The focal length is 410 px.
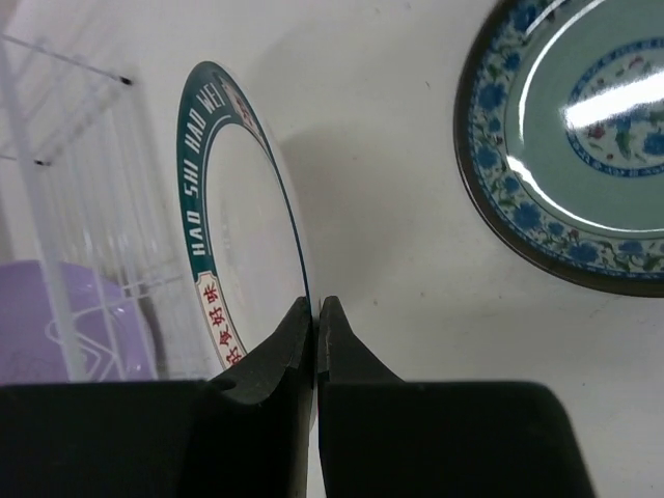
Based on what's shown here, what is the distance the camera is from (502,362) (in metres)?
0.216

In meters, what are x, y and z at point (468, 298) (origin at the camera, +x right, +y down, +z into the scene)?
(0.073, 0.025, 0.223)

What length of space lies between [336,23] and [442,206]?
0.130 metres

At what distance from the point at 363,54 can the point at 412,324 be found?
16.2cm

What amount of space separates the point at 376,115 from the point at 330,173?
47 mm

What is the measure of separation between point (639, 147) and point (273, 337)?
0.547 feet

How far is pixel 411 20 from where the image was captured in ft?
0.719

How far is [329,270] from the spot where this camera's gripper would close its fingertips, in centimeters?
12.8

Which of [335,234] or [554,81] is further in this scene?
[335,234]

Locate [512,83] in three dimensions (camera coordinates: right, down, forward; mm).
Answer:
(83, -78, 189)

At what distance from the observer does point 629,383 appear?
18.3 cm

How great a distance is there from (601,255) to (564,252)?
0.014m

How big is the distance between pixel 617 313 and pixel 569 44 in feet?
0.395

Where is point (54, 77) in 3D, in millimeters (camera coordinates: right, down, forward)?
(-338, -211, 490)

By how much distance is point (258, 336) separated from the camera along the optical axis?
218 mm

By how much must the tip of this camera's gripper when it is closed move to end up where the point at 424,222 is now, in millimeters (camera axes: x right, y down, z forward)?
(56, -36, 82)

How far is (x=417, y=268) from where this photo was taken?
0.238 m

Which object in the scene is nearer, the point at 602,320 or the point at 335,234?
the point at 602,320

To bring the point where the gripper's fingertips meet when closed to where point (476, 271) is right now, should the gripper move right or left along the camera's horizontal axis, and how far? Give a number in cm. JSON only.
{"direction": "right", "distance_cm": 8.1}

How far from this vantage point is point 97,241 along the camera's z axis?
0.484 meters

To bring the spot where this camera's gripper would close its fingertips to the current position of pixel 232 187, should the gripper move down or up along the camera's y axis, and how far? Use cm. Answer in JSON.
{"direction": "up", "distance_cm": 5.1}

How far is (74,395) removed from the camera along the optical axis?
0.033 metres

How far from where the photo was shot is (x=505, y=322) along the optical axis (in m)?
0.212

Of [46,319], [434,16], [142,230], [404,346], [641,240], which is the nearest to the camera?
[641,240]

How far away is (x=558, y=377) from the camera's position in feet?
0.657

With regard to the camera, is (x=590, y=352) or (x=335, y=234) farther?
(x=335, y=234)

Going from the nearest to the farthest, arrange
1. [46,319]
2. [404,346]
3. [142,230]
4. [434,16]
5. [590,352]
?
[590,352], [434,16], [404,346], [46,319], [142,230]
